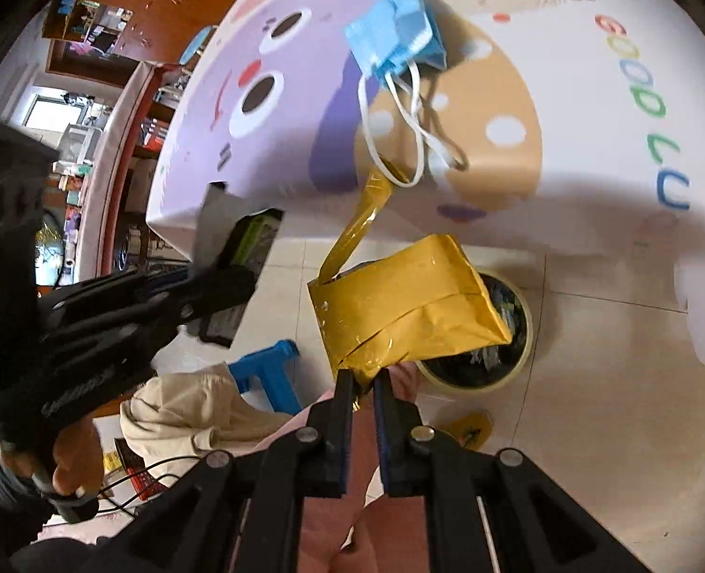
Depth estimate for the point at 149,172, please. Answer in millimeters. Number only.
1322

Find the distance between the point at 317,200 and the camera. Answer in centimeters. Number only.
18.3

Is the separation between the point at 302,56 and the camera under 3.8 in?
no

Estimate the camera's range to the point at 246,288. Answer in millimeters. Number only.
147

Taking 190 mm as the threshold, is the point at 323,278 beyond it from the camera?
no

